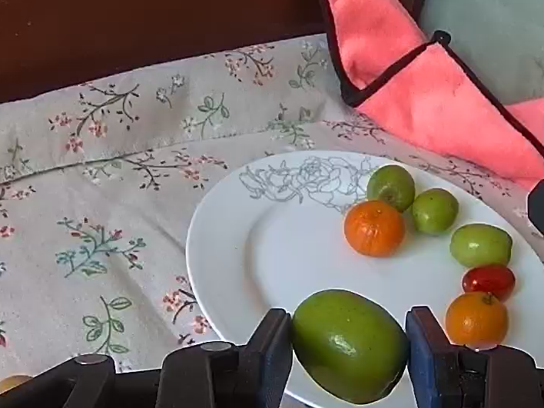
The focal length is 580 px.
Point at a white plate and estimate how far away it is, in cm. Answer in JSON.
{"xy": [265, 240], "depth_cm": 30.9}
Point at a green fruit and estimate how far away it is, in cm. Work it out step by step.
Pixel: (350, 344)
Opposite edges: (320, 385), (374, 304)
Apparent span = √((374 − 320)² + (385 − 304)²) = 97 px
Real span ≈ 2.5 cm
Distance from the camera = focal length × real span / apparent span = 580 × 2.5 / 97 = 14.9 cm
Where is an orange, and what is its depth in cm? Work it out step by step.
Pixel: (372, 223)
Opposite edges: (343, 228), (405, 228)
Apparent span = 405 − 343 = 62 px
Real span ≈ 3.4 cm
Distance from the camera = focal length × real span / apparent span = 580 × 3.4 / 62 = 31.8 cm
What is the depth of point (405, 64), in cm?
44.6
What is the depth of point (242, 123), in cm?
40.0
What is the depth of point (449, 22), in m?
0.52
